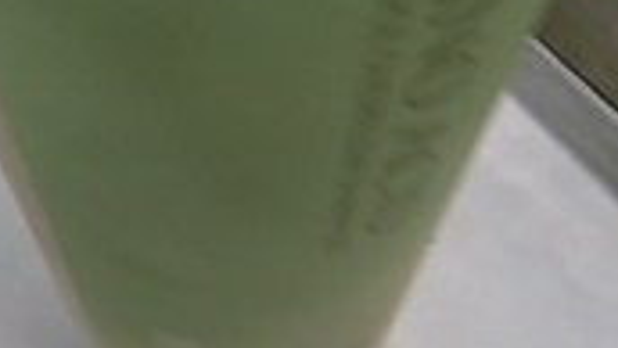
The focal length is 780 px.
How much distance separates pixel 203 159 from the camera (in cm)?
8.0

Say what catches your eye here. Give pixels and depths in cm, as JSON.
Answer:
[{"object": "green pump bottle", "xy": [220, 77], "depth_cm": 6.9}]

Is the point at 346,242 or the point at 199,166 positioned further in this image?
the point at 346,242

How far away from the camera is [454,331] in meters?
0.212

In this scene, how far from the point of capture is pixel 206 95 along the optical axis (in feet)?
0.235

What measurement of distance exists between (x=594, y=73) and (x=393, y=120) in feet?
0.617

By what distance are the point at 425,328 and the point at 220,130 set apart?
0.148m

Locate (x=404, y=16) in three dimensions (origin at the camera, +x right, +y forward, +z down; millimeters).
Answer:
(8, 68, -13)

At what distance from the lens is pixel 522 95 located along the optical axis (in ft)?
0.840

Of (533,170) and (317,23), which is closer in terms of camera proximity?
(317,23)

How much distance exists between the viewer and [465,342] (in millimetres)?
211

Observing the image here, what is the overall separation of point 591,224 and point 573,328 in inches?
1.29

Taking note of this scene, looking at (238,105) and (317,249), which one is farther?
(317,249)

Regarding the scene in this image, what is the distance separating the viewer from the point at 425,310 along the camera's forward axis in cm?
21.4

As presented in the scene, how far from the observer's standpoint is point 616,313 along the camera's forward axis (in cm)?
21.9

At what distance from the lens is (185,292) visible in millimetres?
106

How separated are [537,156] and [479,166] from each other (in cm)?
1.8

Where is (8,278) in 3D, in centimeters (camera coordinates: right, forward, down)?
(-8.4, 20.8, 2.9)
